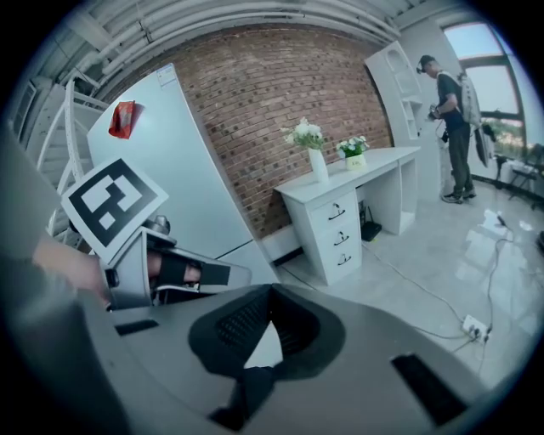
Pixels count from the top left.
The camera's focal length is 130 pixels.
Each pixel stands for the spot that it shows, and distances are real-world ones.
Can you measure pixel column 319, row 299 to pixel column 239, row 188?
approximately 104.6 cm
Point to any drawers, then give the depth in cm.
column 337, row 223, 69.6 cm
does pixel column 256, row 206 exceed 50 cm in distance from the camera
yes
